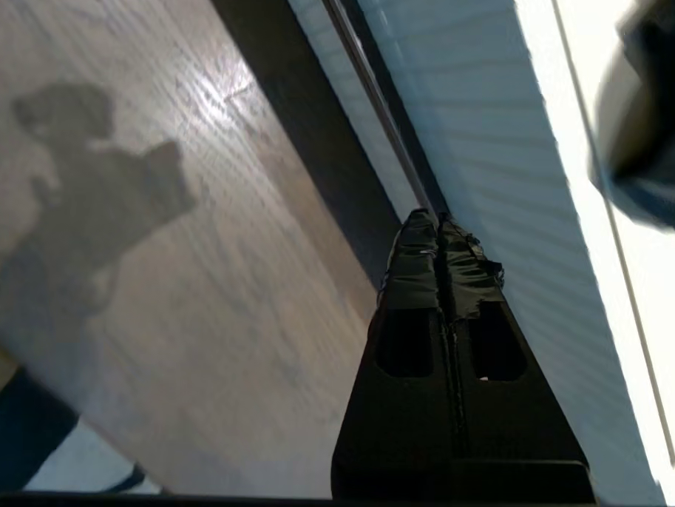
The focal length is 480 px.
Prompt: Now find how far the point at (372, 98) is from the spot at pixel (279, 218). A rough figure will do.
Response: About 29 cm.

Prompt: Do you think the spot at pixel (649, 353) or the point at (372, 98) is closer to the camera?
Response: The spot at pixel (649, 353).

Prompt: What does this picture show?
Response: It shows my black gripper, with its jaws close together, in front of a sunlit wood-grained surface and a pale blue-grey panel with a dark strip alongside it.

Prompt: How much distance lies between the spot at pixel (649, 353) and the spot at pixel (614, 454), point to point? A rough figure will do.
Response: About 13 cm.

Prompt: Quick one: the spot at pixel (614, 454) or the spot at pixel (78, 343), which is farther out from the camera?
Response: The spot at pixel (78, 343).

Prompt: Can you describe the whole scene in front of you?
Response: My black gripper reaches up from the bottom of the view, its tips wrapped in something dark and wrinkled. To the left is a brownish wood-grained surface with a shadow that looks like a person holding something, and to the right is a blue-grey surface with faint stripes of shade beside a bright white edge. Dark, blurry shapes show at the upper right, and there are dark and pale patches in the lower left corner.

